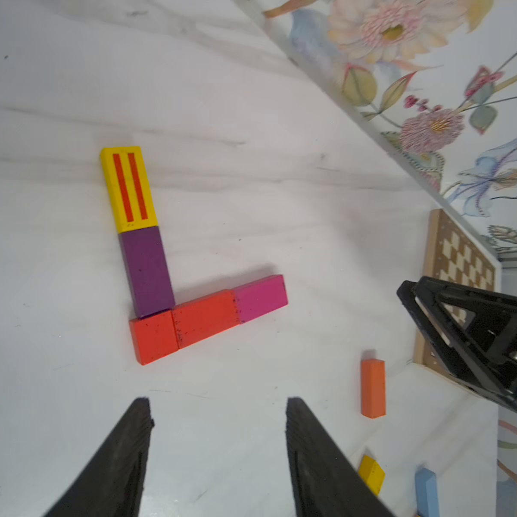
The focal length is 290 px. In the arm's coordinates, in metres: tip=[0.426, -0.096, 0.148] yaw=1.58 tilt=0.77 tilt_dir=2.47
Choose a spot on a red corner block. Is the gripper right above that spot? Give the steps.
Red corner block: pixel (153, 336)
Going straight down, the gripper lands at: (121, 343)
Offset right in the image ≈ 0.019 m
Offset up in the image ≈ 0.005 m
Image right, in the arm's axes = (cos(yaw), sin(yaw)) = (cos(1.58), sin(1.58)) = (-0.009, 1.000)
Image up, in the arm's axes = (-sin(yaw), cos(yaw)) = (-1.000, -0.009)
Move = offset right · image right + offset up · image up = 0.019 · (-0.009, 1.000) + 0.005 · (-1.000, -0.009) = (-0.005, 0.019) m
New position = tip + move = (0.426, -0.096) + (-0.005, 0.019) = (0.421, -0.077) m
Length of the move = √((-0.005)² + 0.019²) = 0.01965 m
Lined up (within 0.02 m)? 0.01965 < 0.02, so yes
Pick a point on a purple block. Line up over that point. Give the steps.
Purple block: pixel (146, 270)
Going straight down, the gripper lands at: (121, 343)
Offset right in the image ≈ 0.013 m
Offset up in the image ≈ 0.050 m
Image right, in the arm's axes = (cos(yaw), sin(yaw)) = (cos(1.58), sin(1.58)) = (-0.009, 1.000)
Image up, in the arm's axes = (-sin(yaw), cos(yaw)) = (-1.000, -0.009)
Move = offset right · image right + offset up · image up = 0.013 · (-0.009, 1.000) + 0.050 · (-1.000, -0.009) = (-0.050, 0.013) m
New position = tip + move = (0.426, -0.096) + (-0.050, 0.013) = (0.376, -0.083) m
Length of the move = √((-0.050)² + 0.013²) = 0.052 m
Already lined up (within 0.02 m)? 0.052 ≥ 0.02, so no
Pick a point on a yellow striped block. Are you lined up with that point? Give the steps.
Yellow striped block: pixel (127, 188)
Going straight down, the gripper lands at: (121, 343)
Offset right in the image ≈ -0.002 m
Offset up in the image ≈ 0.105 m
Image right, in the arm's axes = (cos(yaw), sin(yaw)) = (cos(1.58), sin(1.58)) = (-0.009, 1.000)
Image up, in the arm's axes = (-sin(yaw), cos(yaw)) = (-1.000, -0.009)
Move = offset right · image right + offset up · image up = -0.002 · (-0.009, 1.000) + 0.105 · (-1.000, -0.009) = (-0.105, -0.003) m
New position = tip + move = (0.426, -0.096) + (-0.105, -0.003) = (0.321, -0.099) m
Length of the move = √((-0.105)² + (-0.003)²) = 0.105 m
Lined up (within 0.02 m)? 0.105 ≥ 0.02, so no
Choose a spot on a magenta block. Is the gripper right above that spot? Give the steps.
Magenta block: pixel (260, 298)
Going straight down, the gripper lands at: (121, 343)
Offset right in the image ≈ 0.119 m
Offset up in the image ≈ 0.028 m
Image right, in the arm's axes = (cos(yaw), sin(yaw)) = (cos(1.58), sin(1.58)) = (-0.009, 1.000)
Image up, in the arm's axes = (-sin(yaw), cos(yaw)) = (-1.000, -0.009)
Move = offset right · image right + offset up · image up = 0.119 · (-0.009, 1.000) + 0.028 · (-1.000, -0.009) = (-0.029, 0.119) m
New position = tip + move = (0.426, -0.096) + (-0.029, 0.119) = (0.397, 0.023) m
Length of the move = √((-0.029)² + 0.119²) = 0.122 m
Lined up (within 0.02 m)? 0.122 ≥ 0.02, so no
